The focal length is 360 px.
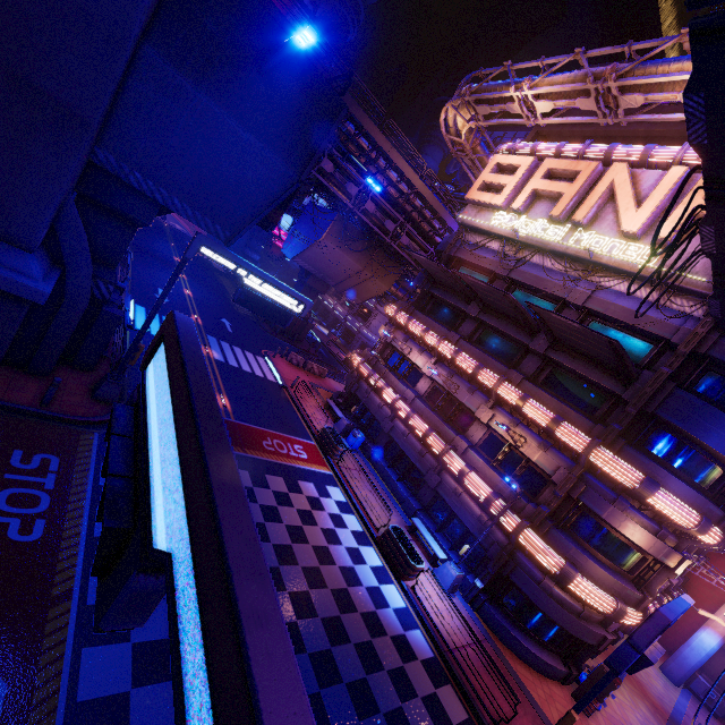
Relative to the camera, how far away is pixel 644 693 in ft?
65.3

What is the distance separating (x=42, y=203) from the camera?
9555 millimetres

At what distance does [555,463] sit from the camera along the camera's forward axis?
16672mm

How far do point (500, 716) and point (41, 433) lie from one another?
1703cm

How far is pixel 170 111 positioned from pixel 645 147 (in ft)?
70.5

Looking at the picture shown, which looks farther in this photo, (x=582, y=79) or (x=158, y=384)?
(x=582, y=79)

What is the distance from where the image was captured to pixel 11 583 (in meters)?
7.52

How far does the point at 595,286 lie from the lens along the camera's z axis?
59.8 feet

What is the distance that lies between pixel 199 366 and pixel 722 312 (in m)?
17.2

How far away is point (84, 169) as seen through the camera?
39.5ft

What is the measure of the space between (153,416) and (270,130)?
1041 cm

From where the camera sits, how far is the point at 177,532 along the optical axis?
251cm

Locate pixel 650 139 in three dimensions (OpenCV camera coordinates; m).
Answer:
(17.39, -13.42, 21.86)

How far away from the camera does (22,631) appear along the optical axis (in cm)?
700

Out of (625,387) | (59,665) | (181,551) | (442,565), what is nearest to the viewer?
(181,551)

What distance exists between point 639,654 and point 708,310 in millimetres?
13621

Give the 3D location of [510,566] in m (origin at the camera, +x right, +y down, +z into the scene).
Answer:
(6.64, 9.18, 16.28)

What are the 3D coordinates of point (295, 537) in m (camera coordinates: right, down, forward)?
(-2.59, 6.72, 13.91)

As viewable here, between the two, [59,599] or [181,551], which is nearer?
[181,551]

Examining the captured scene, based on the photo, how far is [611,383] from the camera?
16312 mm

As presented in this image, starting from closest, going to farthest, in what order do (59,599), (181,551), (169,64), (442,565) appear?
(181,551) → (59,599) → (169,64) → (442,565)

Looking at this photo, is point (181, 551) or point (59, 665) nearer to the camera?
point (181, 551)

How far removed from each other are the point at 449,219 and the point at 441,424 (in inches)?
817
